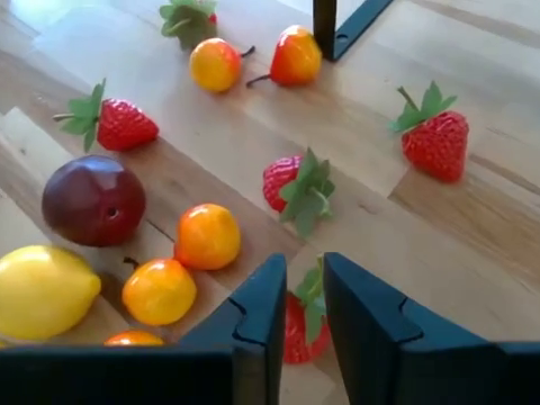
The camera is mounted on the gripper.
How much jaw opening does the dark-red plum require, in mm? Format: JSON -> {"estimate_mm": 45}
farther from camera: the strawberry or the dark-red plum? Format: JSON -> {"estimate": "dark-red plum"}
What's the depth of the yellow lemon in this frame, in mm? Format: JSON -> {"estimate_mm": 158}
